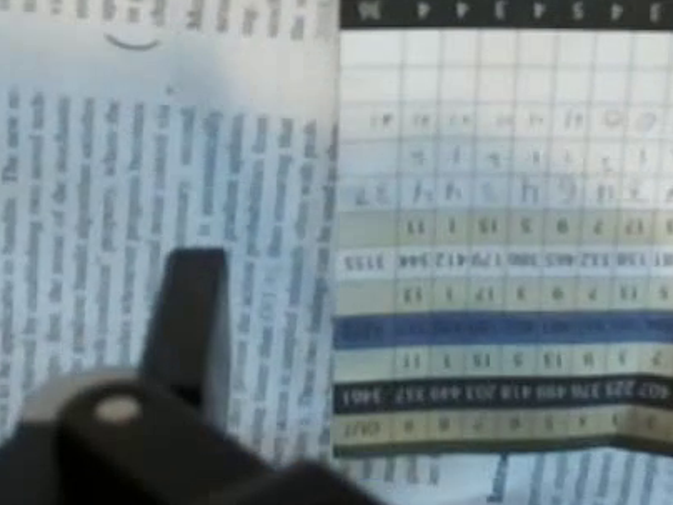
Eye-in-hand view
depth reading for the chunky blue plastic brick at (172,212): can't see any chunky blue plastic brick
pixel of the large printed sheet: (64,122)
